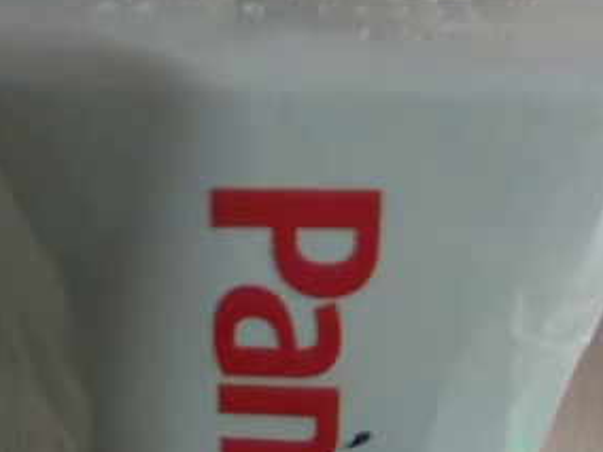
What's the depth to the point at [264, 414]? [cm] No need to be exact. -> Its depth is about 6 centimetres.
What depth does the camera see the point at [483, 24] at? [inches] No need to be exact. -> Around 2 inches.
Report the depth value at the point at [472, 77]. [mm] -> About 48 millimetres from the camera.
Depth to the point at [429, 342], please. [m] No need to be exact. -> Its depth is about 0.05 metres.
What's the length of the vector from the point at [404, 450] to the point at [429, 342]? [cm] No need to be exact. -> Best guess: 1 centimetre.
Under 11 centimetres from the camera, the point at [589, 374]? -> No.
